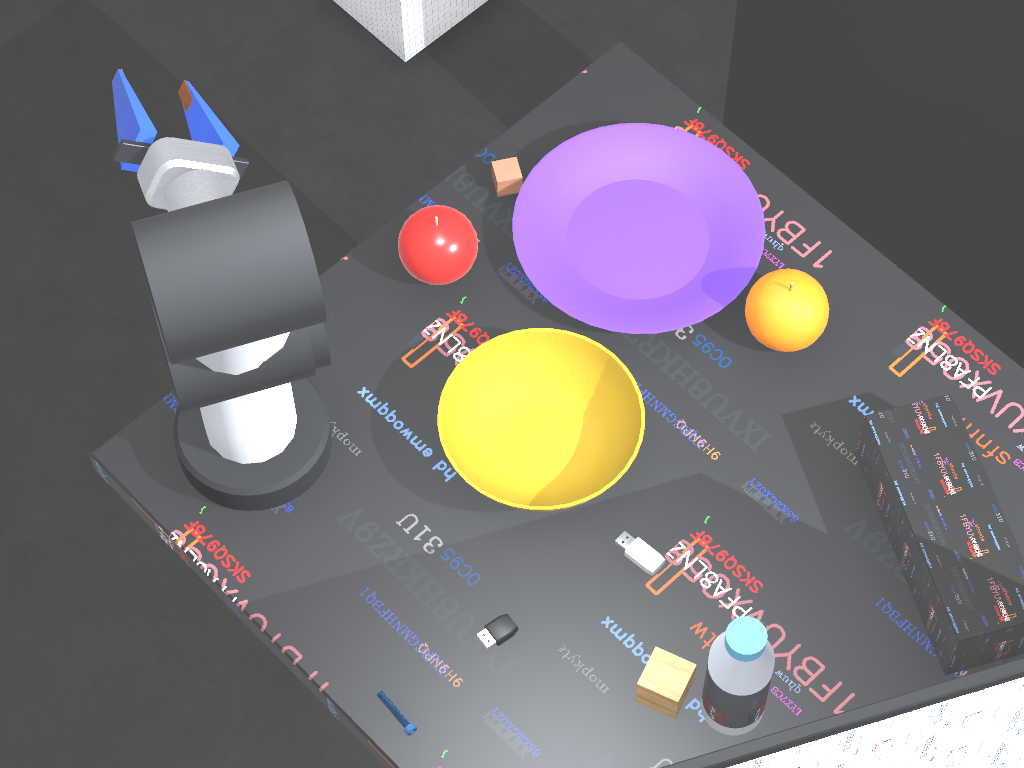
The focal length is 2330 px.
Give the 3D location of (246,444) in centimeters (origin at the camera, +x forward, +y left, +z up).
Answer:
(183.2, 20.9, -4.8)

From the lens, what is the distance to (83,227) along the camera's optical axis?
2.824 m

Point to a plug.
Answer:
(498, 631)

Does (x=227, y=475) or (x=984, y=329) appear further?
(x=984, y=329)

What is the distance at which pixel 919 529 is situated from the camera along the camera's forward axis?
179.2 cm

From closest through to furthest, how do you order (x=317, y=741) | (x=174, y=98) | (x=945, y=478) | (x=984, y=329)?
(x=945, y=478), (x=984, y=329), (x=317, y=741), (x=174, y=98)

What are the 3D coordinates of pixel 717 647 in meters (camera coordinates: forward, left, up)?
(1.702, -0.150, -0.192)

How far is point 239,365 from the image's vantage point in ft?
5.506

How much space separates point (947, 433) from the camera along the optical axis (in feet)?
6.015

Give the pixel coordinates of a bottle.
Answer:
(738,677)

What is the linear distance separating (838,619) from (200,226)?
63.9 cm

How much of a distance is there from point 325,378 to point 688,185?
0.361 metres

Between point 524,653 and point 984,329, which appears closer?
point 524,653

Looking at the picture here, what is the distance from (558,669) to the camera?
5.931 ft

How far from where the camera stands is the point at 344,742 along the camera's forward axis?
98.21 inches

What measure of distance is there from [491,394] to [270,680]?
28.92 inches

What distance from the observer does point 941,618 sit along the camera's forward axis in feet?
5.816

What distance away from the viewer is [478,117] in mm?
2901

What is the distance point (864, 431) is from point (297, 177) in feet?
3.869
